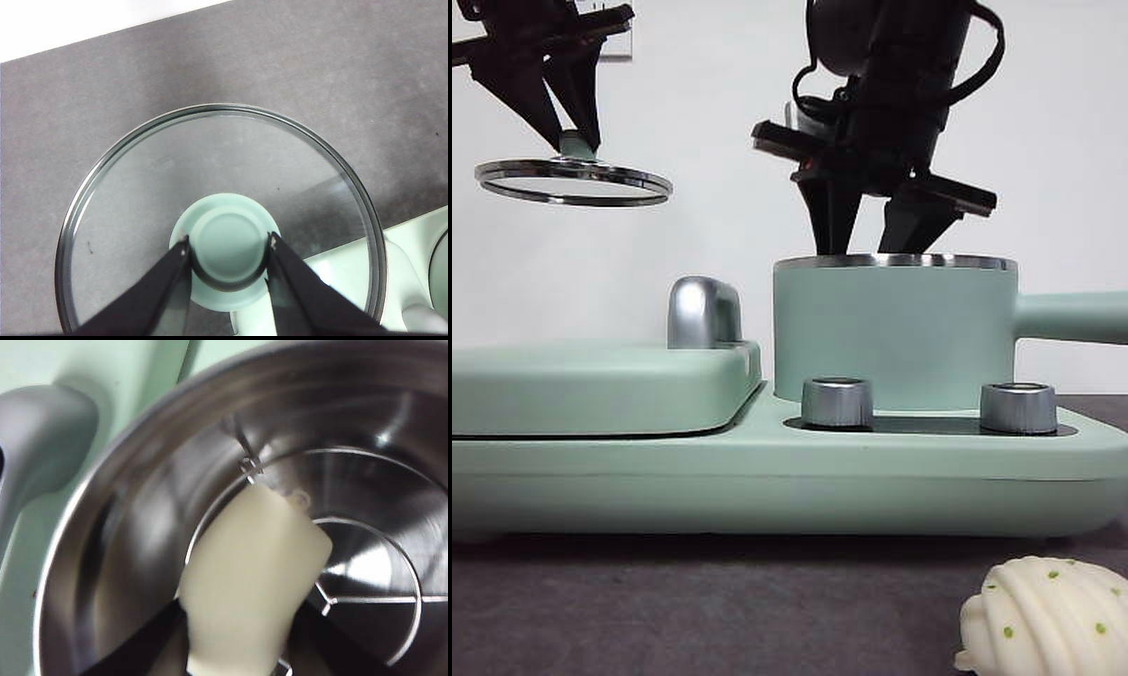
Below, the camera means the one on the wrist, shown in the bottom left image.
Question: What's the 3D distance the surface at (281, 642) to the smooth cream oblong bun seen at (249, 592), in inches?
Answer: 0.6 inches

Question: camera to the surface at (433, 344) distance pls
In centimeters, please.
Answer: Depth: 8.2 centimeters.

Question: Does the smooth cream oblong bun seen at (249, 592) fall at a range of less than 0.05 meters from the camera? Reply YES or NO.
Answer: NO

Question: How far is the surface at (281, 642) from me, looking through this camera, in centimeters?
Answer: Estimated at 10.6 centimeters.

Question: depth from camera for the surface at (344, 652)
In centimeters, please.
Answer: I'd say 8.5 centimeters.

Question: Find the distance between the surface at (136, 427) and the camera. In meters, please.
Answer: Estimated at 0.092 meters.

